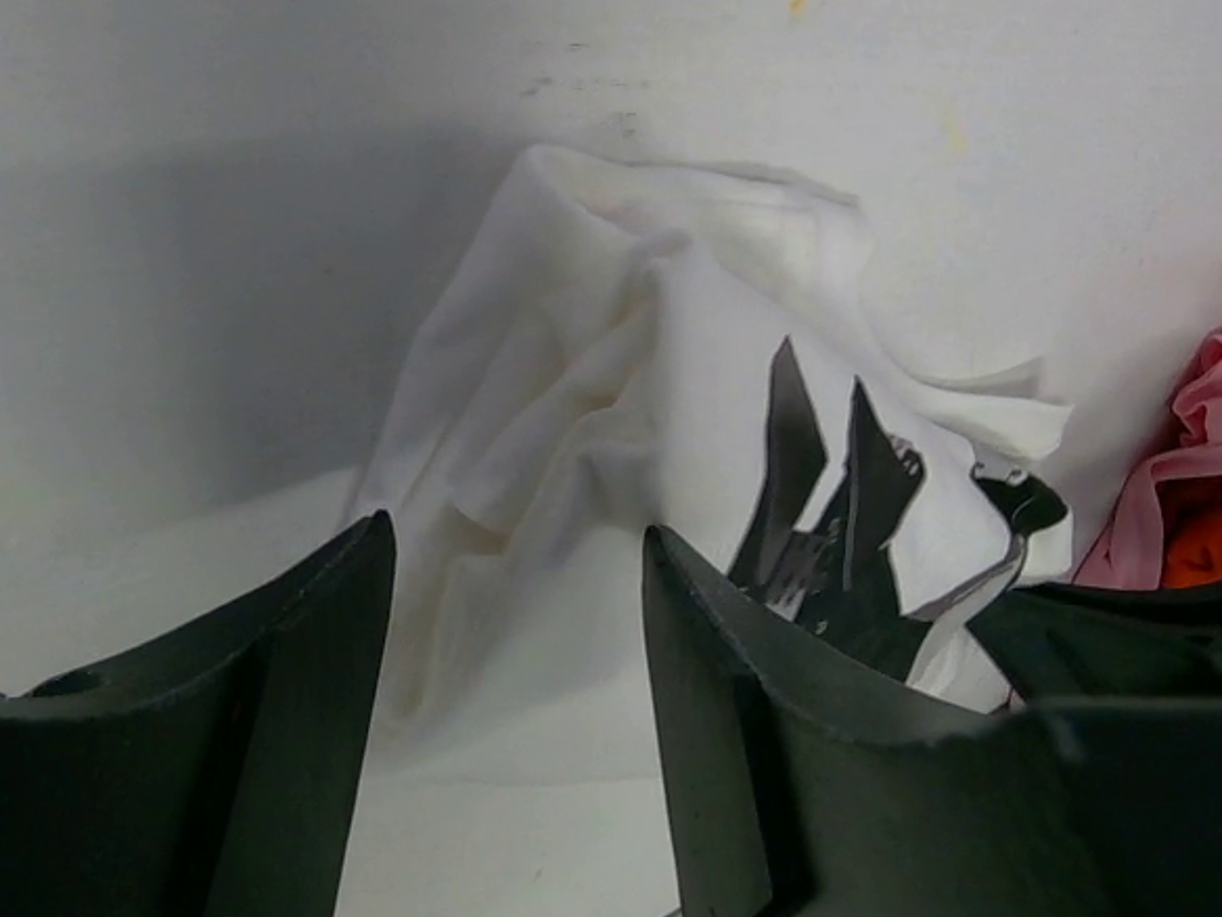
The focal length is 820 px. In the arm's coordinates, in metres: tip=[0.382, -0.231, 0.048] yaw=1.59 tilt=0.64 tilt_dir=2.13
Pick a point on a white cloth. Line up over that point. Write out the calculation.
White cloth: at (578, 407)
Spot straight below the gripper: (460, 479)
Gap right in the picture ~ 0.023 m
Gap up in the picture ~ 0.014 m
Picture right, in the arm's axes = (cos(yaw), sin(yaw)) = (cos(1.59), sin(1.59)) = (-0.019, 1.000)
Picture up, in the arm's axes = (-sin(yaw), cos(yaw)) = (-1.000, -0.019)
Move = gap right * picture right + gap up * picture up = 0.023 * (-0.019, 1.000) + 0.014 * (-1.000, -0.019) = (-0.014, 0.023) m
New position = tip + move = (0.382, -0.231) + (-0.014, 0.023) = (0.368, -0.208) m
Length of the move = sqrt((-0.014)**2 + 0.023**2) = 0.027 m
Lined up before the move (within 0.02 m)? 0.027 >= 0.02, so no
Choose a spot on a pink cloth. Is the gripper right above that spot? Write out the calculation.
Pink cloth: at (1126, 557)
Spot straight below the gripper: (460, 479)
Gap right in the picture ~ 0.393 m
Gap up in the picture ~ -0.196 m
Picture right, in the arm's axes = (cos(yaw), sin(yaw)) = (cos(1.59), sin(1.59)) = (-0.019, 1.000)
Picture up, in the arm's axes = (-sin(yaw), cos(yaw)) = (-1.000, -0.019)
Move = gap right * picture right + gap up * picture up = 0.393 * (-0.019, 1.000) + (-0.196) * (-1.000, -0.019) = (0.189, 0.397) m
New position = tip + move = (0.382, -0.231) + (0.189, 0.397) = (0.571, 0.166) m
Length of the move = sqrt(0.189**2 + 0.397**2) = 0.440 m
Lined up (within 0.02 m)? 0.440 >= 0.02, so no
